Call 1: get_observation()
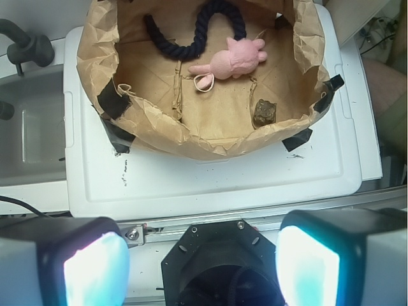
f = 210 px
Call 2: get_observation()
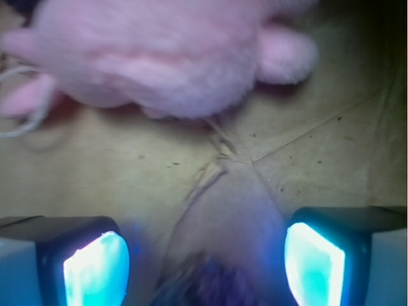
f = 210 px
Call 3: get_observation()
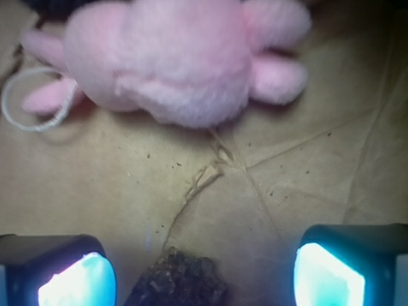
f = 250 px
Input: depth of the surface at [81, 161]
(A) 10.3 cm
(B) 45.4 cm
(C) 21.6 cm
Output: (A)
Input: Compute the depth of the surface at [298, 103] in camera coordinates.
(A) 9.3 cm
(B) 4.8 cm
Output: (A)
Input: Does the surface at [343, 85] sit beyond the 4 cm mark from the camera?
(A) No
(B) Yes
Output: (B)
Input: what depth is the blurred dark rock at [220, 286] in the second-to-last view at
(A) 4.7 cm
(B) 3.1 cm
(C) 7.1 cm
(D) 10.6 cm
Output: (C)
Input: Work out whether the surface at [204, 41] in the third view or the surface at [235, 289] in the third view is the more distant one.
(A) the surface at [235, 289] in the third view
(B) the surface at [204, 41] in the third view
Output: (A)
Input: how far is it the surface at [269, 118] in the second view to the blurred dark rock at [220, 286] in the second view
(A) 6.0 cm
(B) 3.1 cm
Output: (A)
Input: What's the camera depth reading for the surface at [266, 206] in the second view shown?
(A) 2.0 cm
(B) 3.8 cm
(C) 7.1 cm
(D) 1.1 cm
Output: (C)
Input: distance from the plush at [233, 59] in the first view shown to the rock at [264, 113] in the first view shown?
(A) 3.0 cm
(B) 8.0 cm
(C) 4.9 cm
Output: (B)
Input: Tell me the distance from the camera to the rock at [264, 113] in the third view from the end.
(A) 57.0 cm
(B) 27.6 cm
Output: (B)
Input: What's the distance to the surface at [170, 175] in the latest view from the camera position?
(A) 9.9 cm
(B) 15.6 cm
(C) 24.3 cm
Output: (A)
